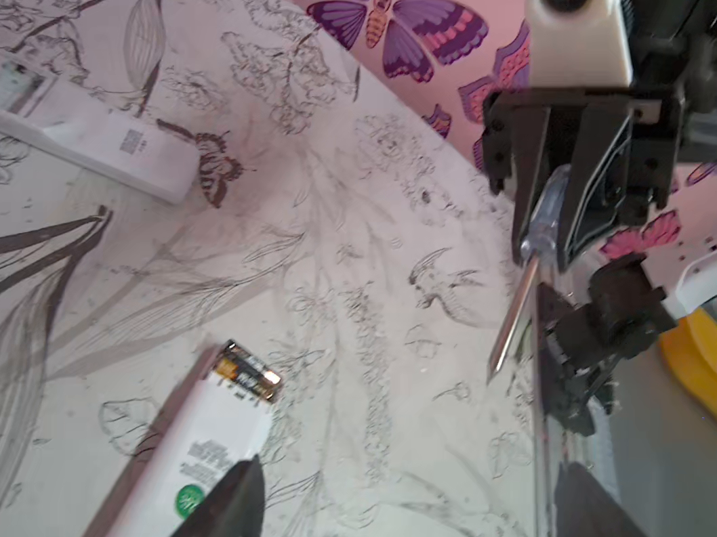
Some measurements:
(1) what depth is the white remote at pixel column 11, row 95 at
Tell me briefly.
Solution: The depth is 31 centimeters.
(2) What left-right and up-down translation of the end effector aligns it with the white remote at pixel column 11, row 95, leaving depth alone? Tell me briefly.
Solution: Slide 26 centimeters left and 3 centimeters up.
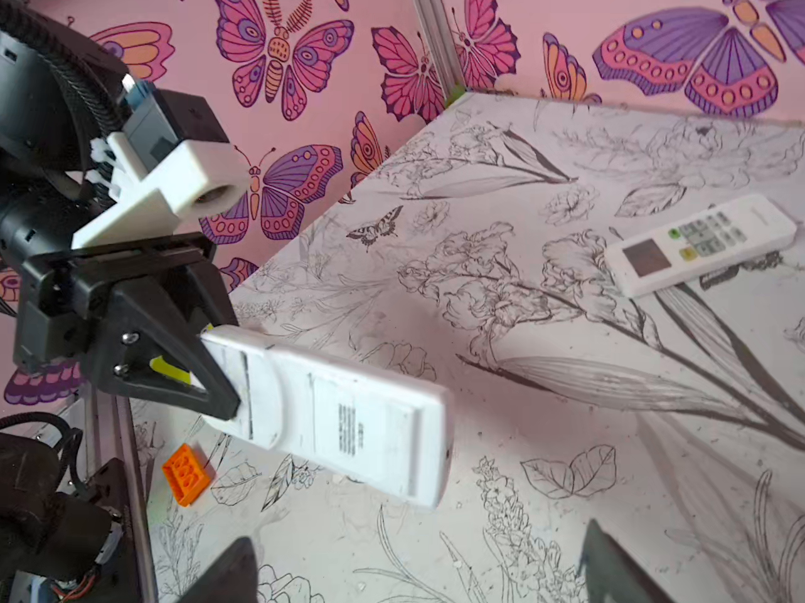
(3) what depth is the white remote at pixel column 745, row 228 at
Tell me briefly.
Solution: The depth is 34 centimeters.
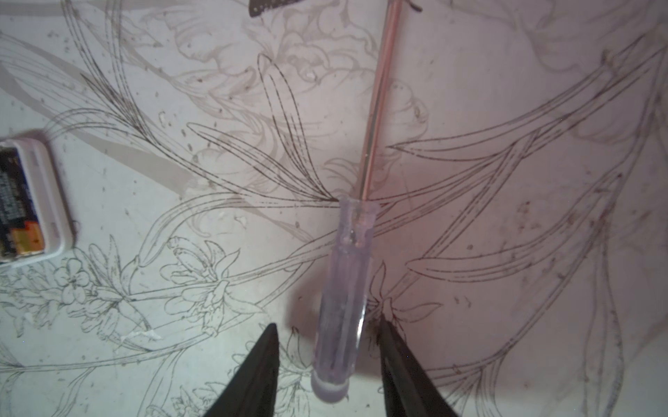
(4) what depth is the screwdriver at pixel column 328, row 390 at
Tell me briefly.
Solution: The depth is 10 centimeters.
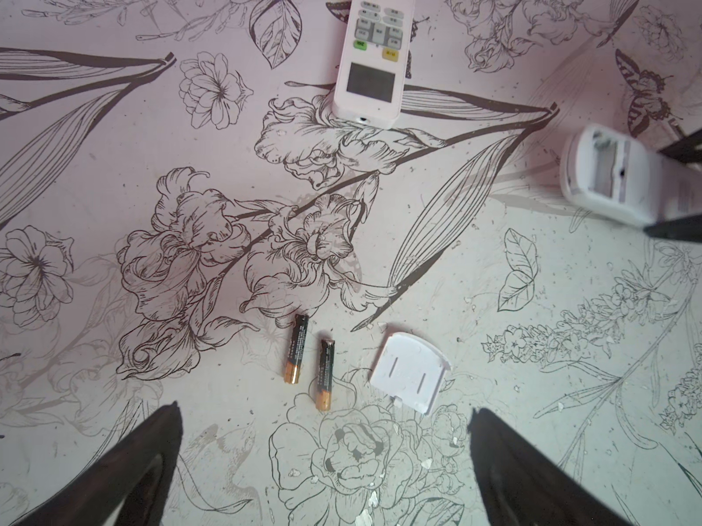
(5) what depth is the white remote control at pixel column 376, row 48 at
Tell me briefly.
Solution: The depth is 24 centimeters.
